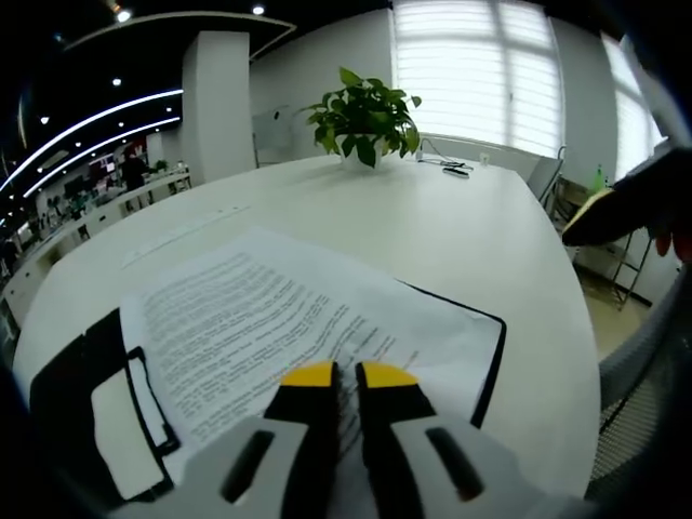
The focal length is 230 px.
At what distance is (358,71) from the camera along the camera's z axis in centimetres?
198.4

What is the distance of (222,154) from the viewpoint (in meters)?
2.187

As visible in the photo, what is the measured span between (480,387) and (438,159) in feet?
4.444

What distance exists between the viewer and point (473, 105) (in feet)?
5.075

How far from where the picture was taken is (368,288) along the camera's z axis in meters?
0.179

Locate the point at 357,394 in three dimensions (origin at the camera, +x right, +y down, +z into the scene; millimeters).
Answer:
(4, 69, 102)

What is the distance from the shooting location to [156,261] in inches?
9.82

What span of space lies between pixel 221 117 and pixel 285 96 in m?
1.165

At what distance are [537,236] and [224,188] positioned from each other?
2.753 ft

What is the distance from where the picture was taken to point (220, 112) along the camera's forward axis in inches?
75.80

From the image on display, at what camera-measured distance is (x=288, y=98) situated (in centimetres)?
264.9

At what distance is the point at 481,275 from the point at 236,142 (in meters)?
2.960

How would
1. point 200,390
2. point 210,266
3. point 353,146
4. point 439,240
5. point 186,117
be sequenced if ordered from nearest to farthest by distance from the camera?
1. point 200,390
2. point 210,266
3. point 439,240
4. point 353,146
5. point 186,117

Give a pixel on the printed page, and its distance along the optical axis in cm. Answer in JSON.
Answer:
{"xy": [271, 325], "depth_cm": 14.5}

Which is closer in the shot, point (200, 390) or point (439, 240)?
point (200, 390)

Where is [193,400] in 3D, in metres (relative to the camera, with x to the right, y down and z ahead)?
(-0.090, 0.082, 0.089)

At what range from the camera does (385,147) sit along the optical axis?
731 mm

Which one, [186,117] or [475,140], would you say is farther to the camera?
[186,117]
